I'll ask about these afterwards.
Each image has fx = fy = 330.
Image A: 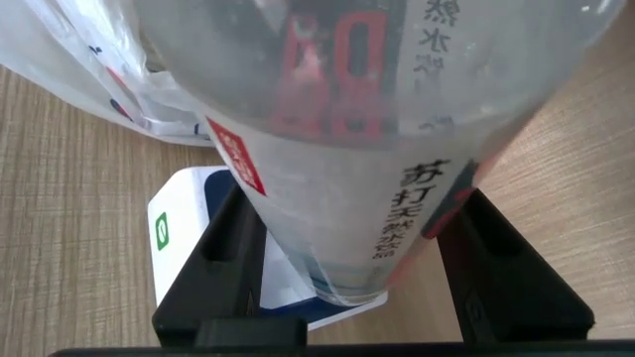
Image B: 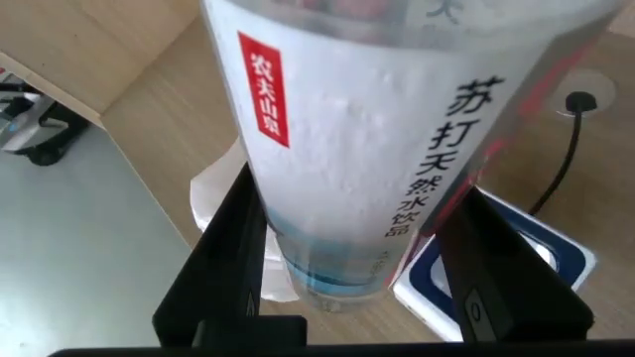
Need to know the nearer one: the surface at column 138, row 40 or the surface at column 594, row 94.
surface at column 594, row 94
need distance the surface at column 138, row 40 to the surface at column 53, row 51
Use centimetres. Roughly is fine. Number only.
13
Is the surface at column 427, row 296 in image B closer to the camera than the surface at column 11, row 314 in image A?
no
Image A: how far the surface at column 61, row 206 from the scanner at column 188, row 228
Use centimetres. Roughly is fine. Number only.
7
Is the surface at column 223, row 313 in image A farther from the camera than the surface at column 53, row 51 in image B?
no
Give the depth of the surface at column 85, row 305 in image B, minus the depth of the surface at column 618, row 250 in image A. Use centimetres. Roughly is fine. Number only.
109
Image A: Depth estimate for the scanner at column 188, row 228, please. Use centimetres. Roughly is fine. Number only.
16
